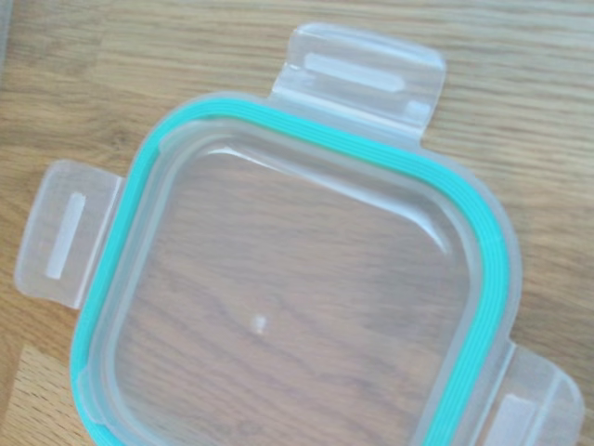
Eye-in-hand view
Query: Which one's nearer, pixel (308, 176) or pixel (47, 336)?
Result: Pixel (308, 176)
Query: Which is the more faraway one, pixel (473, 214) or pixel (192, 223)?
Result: Pixel (192, 223)
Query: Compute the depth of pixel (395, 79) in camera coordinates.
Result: About 161 mm
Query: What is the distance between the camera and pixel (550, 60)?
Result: About 147 mm
